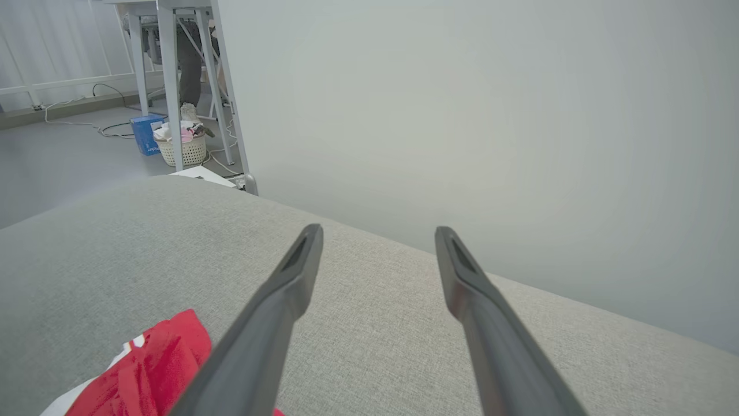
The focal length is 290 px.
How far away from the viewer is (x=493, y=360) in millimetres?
62

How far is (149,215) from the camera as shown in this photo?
45.6 centimetres

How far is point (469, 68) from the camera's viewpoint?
44.4 cm

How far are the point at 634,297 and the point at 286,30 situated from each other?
32.38 inches

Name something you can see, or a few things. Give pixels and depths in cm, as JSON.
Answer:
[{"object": "garment", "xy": [149, 369], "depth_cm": 20.9}]

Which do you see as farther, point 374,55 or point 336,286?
point 374,55

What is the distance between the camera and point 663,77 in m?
0.34

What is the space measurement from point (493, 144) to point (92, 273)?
602 mm

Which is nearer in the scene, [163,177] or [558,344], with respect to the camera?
[558,344]

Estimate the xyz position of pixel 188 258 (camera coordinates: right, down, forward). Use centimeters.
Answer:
(-23.5, 6.7, 37.0)

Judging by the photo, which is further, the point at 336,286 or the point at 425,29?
the point at 425,29

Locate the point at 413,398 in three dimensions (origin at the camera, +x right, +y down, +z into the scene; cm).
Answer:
(3.9, 16.1, 23.8)

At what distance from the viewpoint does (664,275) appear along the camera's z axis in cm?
43.0

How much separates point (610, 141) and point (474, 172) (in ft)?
0.65

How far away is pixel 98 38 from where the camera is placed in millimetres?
2321

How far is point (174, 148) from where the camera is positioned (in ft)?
4.06

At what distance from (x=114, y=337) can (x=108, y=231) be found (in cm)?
22.3

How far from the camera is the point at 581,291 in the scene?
0.50 m
